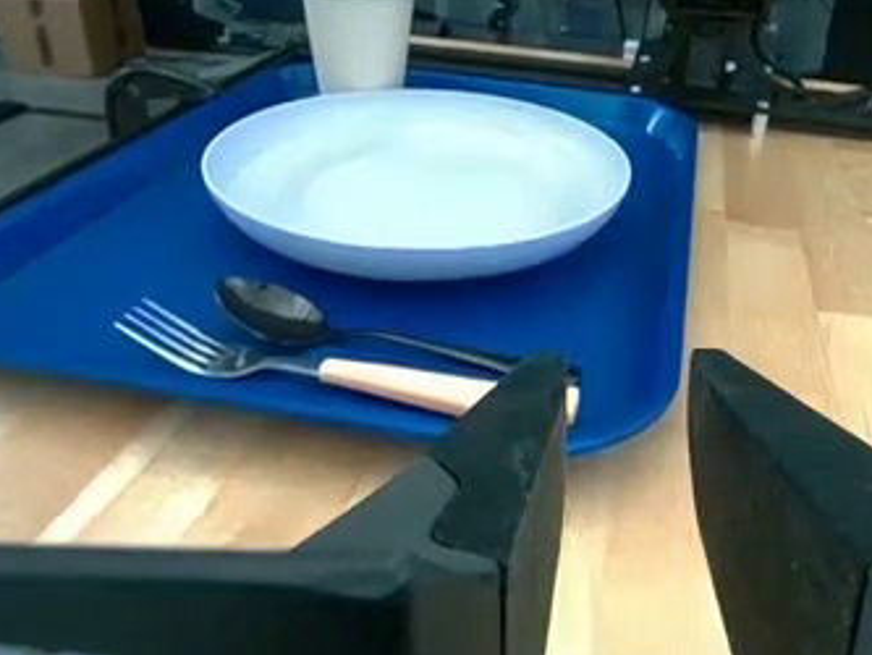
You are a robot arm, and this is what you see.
Report fingertip-to-fork range.
a: 50.8 cm
b: 31.4 cm
Answer:
b
Advance the TCP 20 cm along its approach direction: would it remain short of the spoon?
a: Yes
b: No
Answer:
a
How big is the sideways gap from the hand to the spoon, and which way?
a: left 13.6 cm
b: right 13.6 cm
Answer:
a
